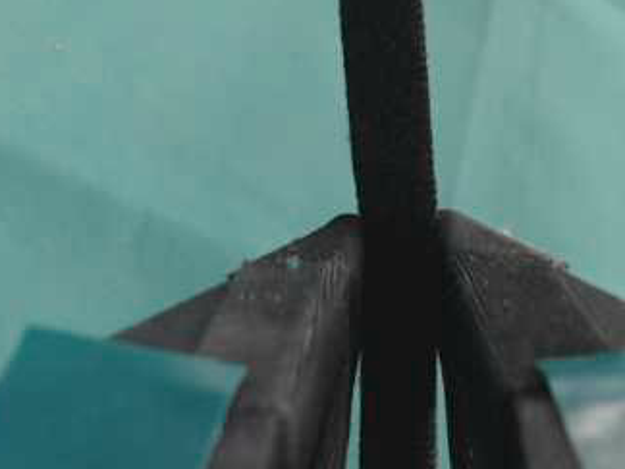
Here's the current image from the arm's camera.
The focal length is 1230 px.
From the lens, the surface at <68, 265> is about 35.9 cm away.
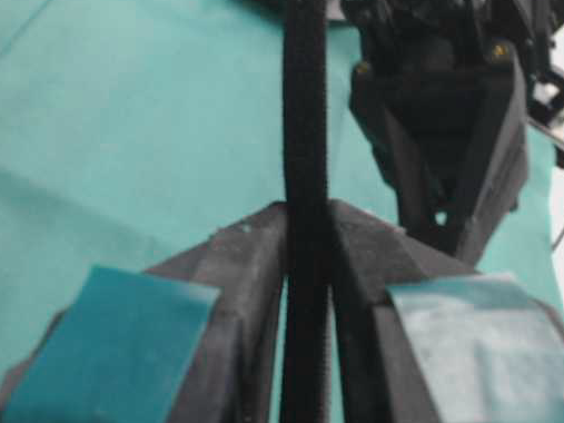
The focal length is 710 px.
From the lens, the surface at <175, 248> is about 39.3 cm away.
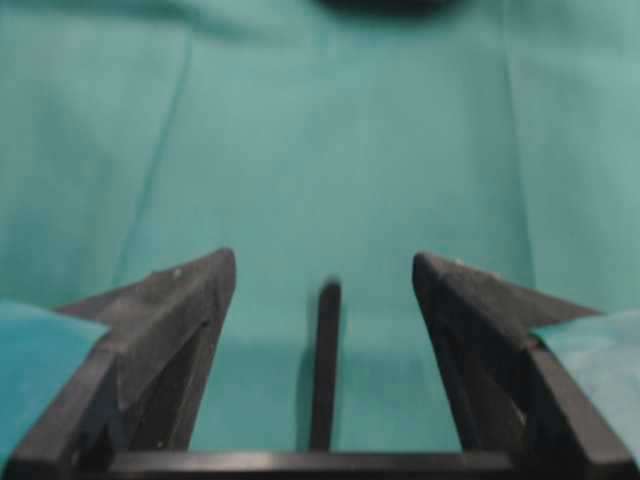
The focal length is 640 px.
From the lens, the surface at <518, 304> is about 10.2 cm away.
